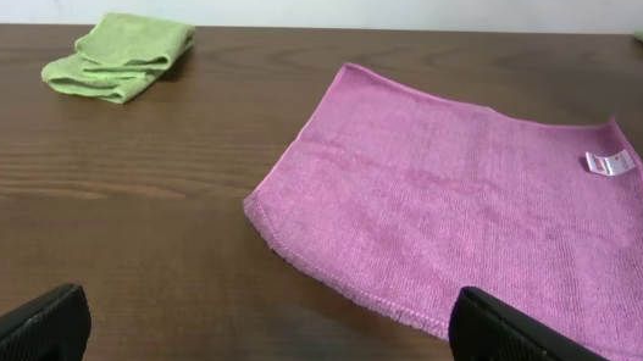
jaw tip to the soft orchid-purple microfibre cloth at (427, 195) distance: 0.281 m
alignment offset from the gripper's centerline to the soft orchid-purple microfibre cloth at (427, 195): right: 0.138 m, down: 0.100 m
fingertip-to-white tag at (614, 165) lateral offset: right: 0.332 m
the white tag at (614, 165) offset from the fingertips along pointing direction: 0.267 m
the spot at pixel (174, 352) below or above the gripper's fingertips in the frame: below
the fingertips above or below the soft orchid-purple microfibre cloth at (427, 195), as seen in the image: below
